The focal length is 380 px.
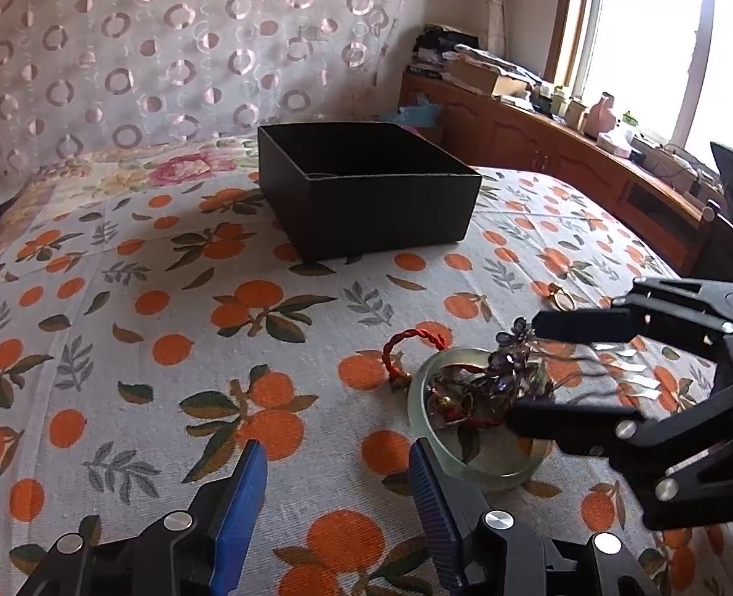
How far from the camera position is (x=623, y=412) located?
0.108 meters

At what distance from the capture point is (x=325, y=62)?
1815mm

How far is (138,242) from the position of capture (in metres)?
0.234

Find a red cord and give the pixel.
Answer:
[411,345]

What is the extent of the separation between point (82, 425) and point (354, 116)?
2.272 metres

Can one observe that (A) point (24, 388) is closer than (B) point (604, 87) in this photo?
Yes

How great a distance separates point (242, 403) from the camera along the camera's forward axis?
0.494 ft

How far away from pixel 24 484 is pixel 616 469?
0.234 metres

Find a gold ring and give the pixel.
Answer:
(562, 297)

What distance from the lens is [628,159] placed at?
1228 millimetres

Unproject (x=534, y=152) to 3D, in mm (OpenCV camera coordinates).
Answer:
(720, -644, 1434)

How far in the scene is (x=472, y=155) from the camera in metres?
1.768

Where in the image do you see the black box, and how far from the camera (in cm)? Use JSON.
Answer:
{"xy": [371, 206], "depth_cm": 22.4}

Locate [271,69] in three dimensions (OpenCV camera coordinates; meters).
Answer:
(-0.477, -1.256, 1.733)

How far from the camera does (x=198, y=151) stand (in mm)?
1105

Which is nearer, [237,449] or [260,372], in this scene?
[237,449]

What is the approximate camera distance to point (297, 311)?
199 mm

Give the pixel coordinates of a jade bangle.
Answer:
(463, 471)

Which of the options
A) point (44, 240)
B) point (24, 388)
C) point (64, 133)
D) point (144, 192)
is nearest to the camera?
point (24, 388)

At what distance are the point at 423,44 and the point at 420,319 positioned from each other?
2331 mm

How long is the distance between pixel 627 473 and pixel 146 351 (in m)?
0.211
